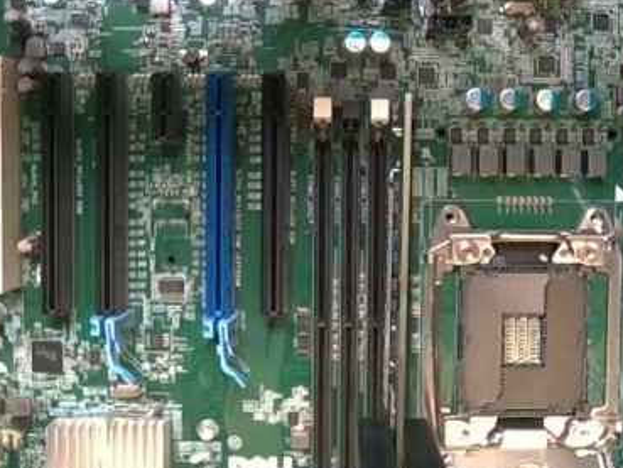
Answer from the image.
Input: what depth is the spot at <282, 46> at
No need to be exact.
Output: Roughly 10 in from the viewpoint.
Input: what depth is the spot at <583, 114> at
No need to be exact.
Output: Roughly 10 in from the viewpoint.
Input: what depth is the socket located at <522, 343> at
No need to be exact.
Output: Roughly 10 in from the viewpoint.
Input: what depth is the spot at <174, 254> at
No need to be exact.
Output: Roughly 10 in from the viewpoint.
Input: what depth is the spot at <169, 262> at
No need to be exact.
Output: Roughly 10 in from the viewpoint.
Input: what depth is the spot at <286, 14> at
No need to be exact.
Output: Roughly 10 in from the viewpoint.
